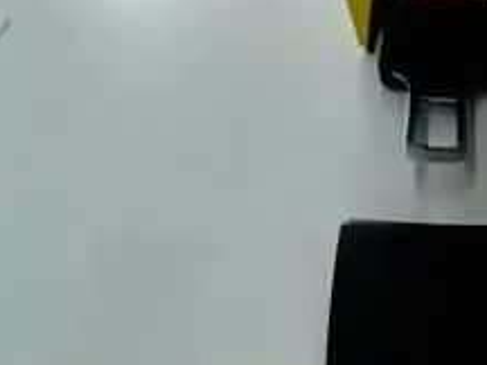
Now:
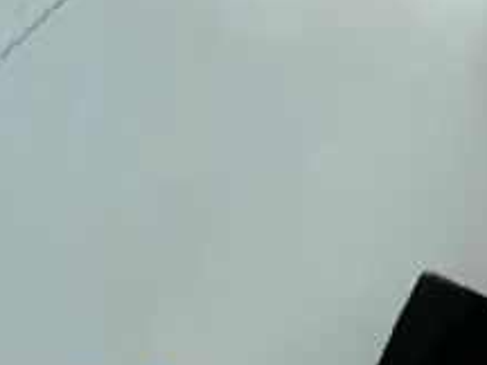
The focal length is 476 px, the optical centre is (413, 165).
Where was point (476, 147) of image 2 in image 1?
[379, 95]
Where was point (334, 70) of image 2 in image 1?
[215, 73]
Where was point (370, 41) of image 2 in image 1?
[244, 33]
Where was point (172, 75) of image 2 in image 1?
[64, 137]
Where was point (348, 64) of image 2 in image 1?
[227, 62]
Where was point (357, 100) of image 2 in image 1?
[244, 92]
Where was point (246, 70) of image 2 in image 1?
[131, 105]
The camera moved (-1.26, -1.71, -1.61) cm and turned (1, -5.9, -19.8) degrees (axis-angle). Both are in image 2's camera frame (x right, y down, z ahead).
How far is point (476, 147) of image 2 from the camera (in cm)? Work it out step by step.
Match in image 1: (379, 95)
Lens distortion: small
Without the rotation = (379, 95) rotated by (-1, 5.9, 19.8) degrees = (451, 104)
Disparity in y = 104 - 147 = -43 px
Pixels from centre = 104 - 165 = -61 px
Depth = (focal length * move down - pixels from centre * move ahead) / disparity = (476 * (-1.71) - (-61) * (-1.61)) / (-43) = (-813.96 - 98.21) / (-43) = -912.17 / (-43) = 21.2 cm
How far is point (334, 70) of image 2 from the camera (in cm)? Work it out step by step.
Match in image 1: (215, 73)
Lens distortion: too large to triangulate
Estimated depth: about 23.0 cm
